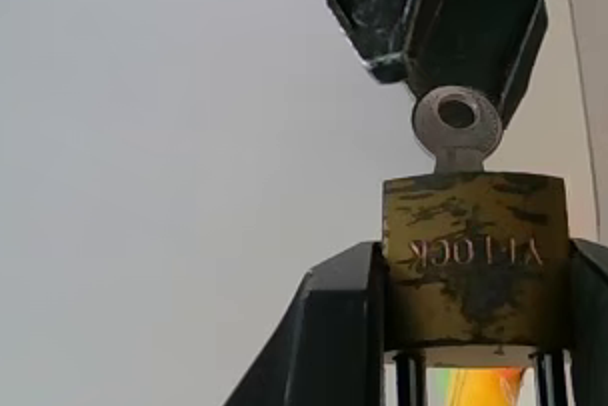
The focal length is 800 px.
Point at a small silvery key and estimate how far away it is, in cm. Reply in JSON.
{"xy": [457, 127], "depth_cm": 10.5}
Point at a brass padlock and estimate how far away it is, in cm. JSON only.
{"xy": [477, 261], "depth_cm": 9.2}
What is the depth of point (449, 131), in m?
0.104
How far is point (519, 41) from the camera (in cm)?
11.7
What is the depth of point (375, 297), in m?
0.084
